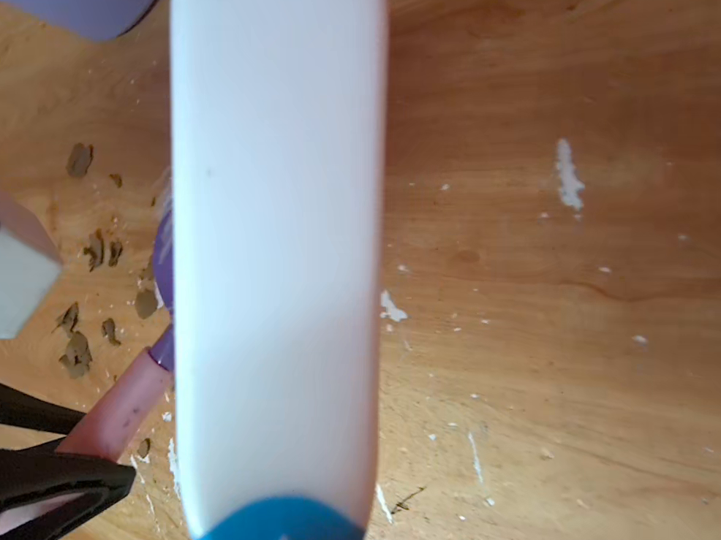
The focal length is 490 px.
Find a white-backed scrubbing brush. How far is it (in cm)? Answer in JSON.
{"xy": [278, 212], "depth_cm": 6.3}
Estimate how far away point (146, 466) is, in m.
0.349
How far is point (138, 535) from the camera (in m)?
0.351
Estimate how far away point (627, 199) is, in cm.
18.7
